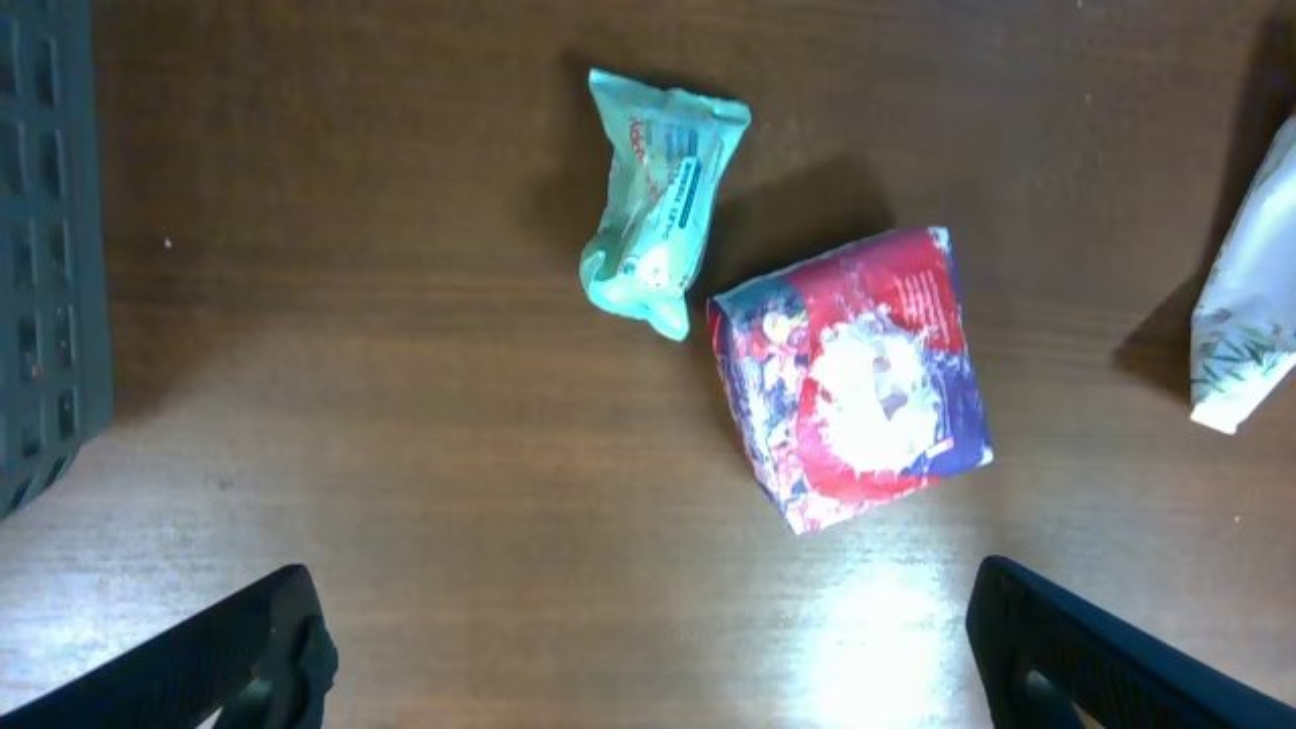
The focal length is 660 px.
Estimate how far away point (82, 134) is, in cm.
30.6
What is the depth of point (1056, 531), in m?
0.426
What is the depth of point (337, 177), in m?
0.334
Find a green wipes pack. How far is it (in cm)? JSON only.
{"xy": [673, 130], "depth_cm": 31.3}
